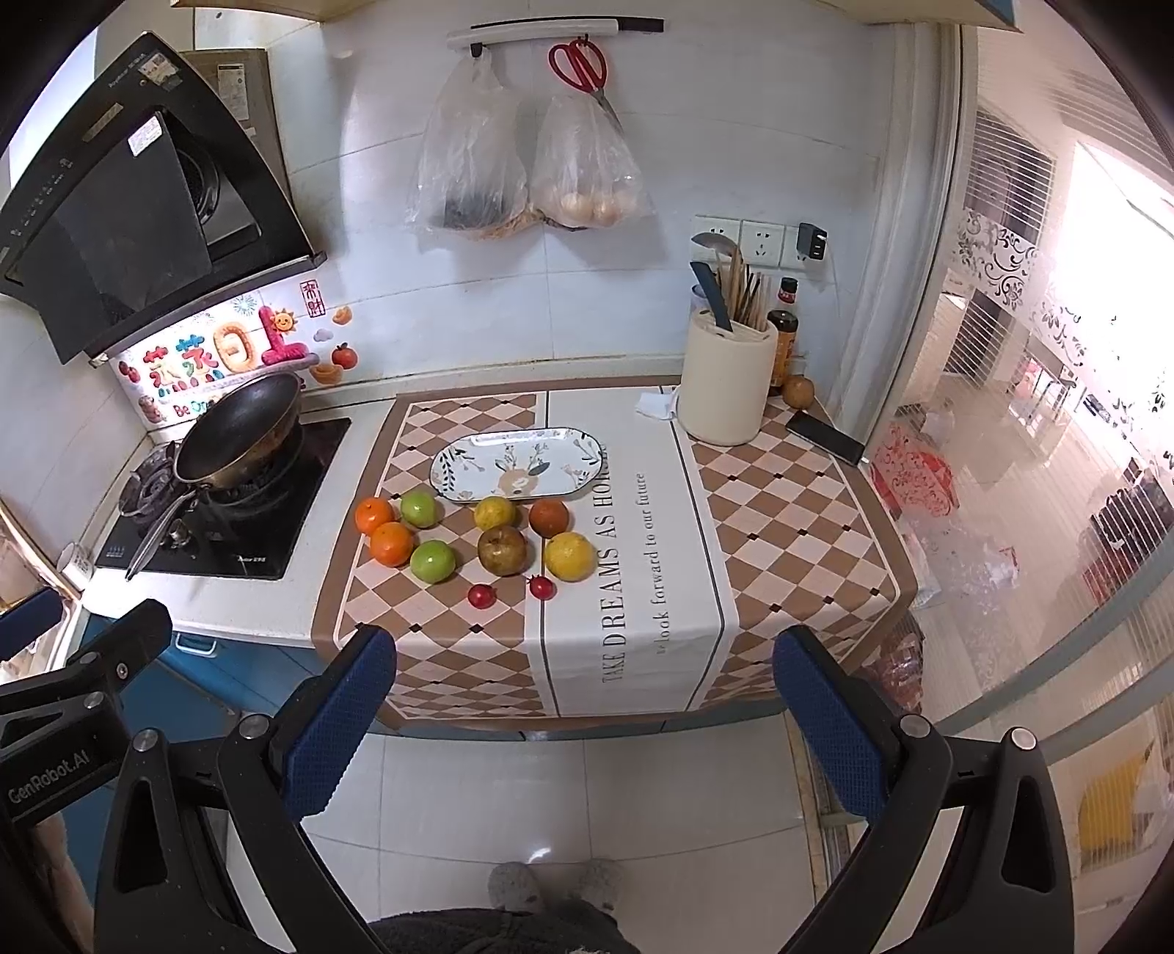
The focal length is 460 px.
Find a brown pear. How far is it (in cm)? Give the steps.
Pixel: (502, 550)
Endpoints: (492, 527), (516, 575)
Apparent span = √((516 - 492)² + (575 - 527)²) = 54 px
Real span ≈ 6.9 cm
Distance from the camera = focal length · real span / apparent span = 460 · 6.9 / 54 = 58.8 cm
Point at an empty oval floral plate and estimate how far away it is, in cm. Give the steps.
Pixel: (516, 462)
Endpoints: (429, 473), (603, 459)
Apparent span = √((603 - 429)² + (473 - 459)²) = 175 px
Real span ≈ 28.5 cm
Distance from the camera = focal length · real span / apparent span = 460 · 28.5 / 175 = 74.9 cm
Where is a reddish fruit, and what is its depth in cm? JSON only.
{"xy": [548, 516], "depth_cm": 62.0}
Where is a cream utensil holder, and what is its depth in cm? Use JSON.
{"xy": [726, 381], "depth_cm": 67.5}
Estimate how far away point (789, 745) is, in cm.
109.3
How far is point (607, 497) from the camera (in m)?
0.693
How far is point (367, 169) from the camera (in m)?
0.559
